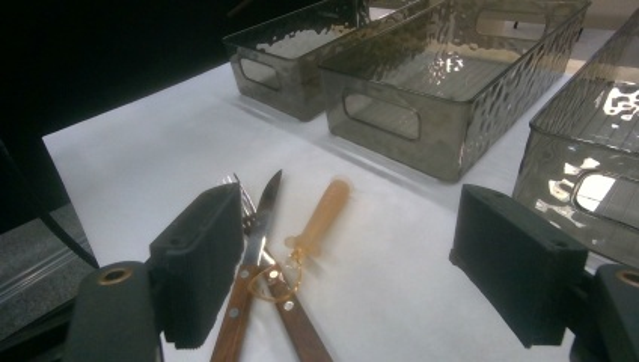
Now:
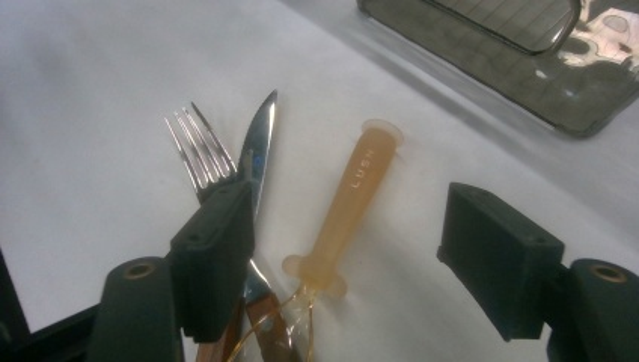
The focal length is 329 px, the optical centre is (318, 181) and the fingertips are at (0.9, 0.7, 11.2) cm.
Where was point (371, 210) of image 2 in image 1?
[337, 223]
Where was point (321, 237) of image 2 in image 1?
[307, 226]
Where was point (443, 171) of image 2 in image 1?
[378, 203]
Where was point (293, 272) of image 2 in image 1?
[290, 244]
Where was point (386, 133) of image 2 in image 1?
[344, 182]
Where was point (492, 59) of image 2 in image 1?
[399, 148]
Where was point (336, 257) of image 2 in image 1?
[316, 236]
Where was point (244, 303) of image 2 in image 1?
[257, 268]
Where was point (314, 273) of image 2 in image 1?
[303, 242]
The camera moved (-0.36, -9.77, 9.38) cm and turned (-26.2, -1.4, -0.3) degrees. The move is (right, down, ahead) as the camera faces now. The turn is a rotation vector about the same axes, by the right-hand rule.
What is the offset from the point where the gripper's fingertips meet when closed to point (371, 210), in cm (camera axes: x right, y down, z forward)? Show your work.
Same point in image 1: (337, 223)
Lens distortion: small
With the camera's turn undone = (337, 223) rotated by (26.2, 1.4, 0.3) degrees = (347, 68)
Parallax in y = 68 − 210 = -142 px
Pixels from centre = 68 − 181 = -113 px
Depth = (focal length × move down − pixels from centre × move ahead) / parallax = (329 × (-9.77) − (-113) × 9.38) / (-142) = (-3214.33 − (-1059.94)) / (-142) = -2154.39 / (-142) = 15.2 cm
Right of the camera = (x − centre x) × depth / focal length = (371 − 318) × 15.2 / 329 = 2.4 cm
Down from the camera = (y − centre y) × depth / focal length = (210 − 181) × 15.2 / 329 = 1.3 cm
Offset = (right, down, depth) − fingertips = (2.4, 1.3, 15.2) − (0.9, 0.7, 11.2) = (1.5, 0.6, 4.0) cm
Would the fingertips close on that exact spot? no
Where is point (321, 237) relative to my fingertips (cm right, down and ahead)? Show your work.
Same point in image 1: (307, 226)
Lens distortion: small
With the camera's turn undone = (307, 226) rotated by (26.2, 1.4, 0.3) degrees = (315, 71)
Parallax in y = 71 − 237 = -166 px
Pixels from centre = 71 − 181 = -110 px
Depth = (focal length × move down − pixels from centre × move ahead) / parallax = (329 × (-9.77) − (-110) × 9.38) / (-166) = (-3214.33 − (-1031.8)) / (-166) = -2182.53 / (-166) = 13.1 cm
Right of the camera = (x − centre x) × depth / focal length = (321 − 318) × 13.1 / 329 = 0.1 cm
Down from the camera = (y − centre y) × depth / focal length = (237 − 181) × 13.1 / 329 = 2.2 cm
Offset = (right, down, depth) − fingertips = (0.1, 2.2, 13.1) − (0.9, 0.7, 11.2) = (-0.8, 1.5, 1.9) cm
Would the fingertips close on that exact spot? no
